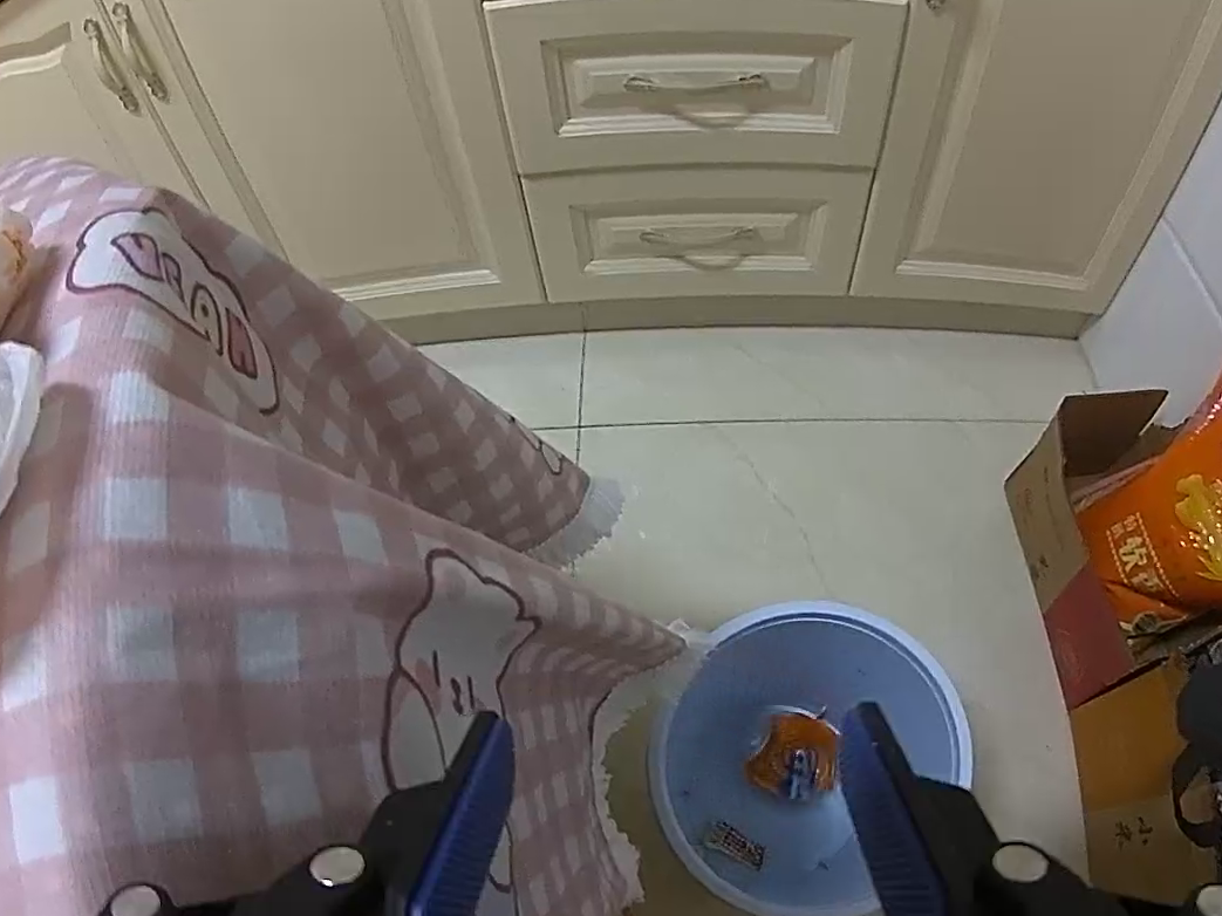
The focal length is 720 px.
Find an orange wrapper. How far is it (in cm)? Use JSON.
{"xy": [790, 753], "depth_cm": 71.2}
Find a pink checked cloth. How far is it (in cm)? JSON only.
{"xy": [199, 580], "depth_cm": 10.1}
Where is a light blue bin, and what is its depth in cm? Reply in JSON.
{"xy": [902, 663], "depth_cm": 55.2}
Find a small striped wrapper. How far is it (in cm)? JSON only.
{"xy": [738, 841], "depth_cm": 68.1}
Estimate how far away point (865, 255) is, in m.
0.85
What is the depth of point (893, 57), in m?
0.58
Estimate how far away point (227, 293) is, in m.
0.19
